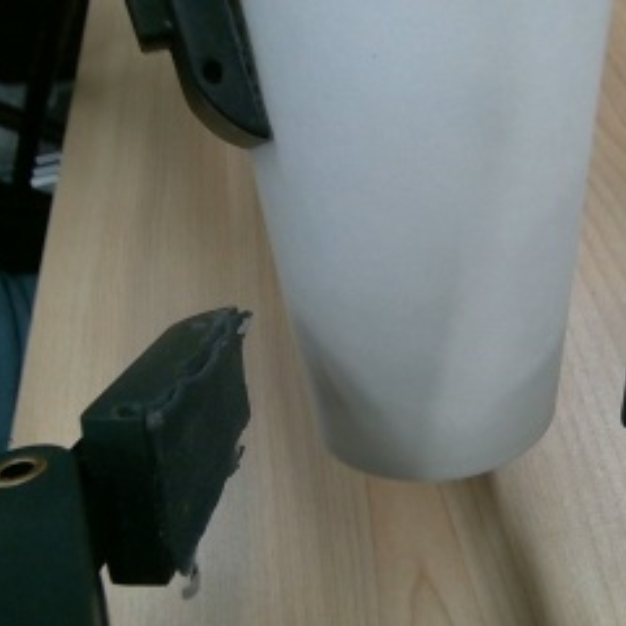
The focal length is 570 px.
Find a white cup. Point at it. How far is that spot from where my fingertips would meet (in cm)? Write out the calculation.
Where the fingertips would meet: at (434, 345), depth ≈ 11.2 cm
White cup: at (431, 95), depth ≈ 8.4 cm
Forward = object depth − fingertip depth = 8.4 − 11.2 = -2.8 cm
Right of the fingertips ≈ -0.3 cm
Down from the fingertips ≈ -3.9 cm
Distance = √(forward² + right² + down²) = √((-2.8)² + (-0.3)² + (-3.9)²) = 4.8 cm
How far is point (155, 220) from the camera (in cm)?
23.4
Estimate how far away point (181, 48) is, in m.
0.089
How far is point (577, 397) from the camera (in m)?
0.171
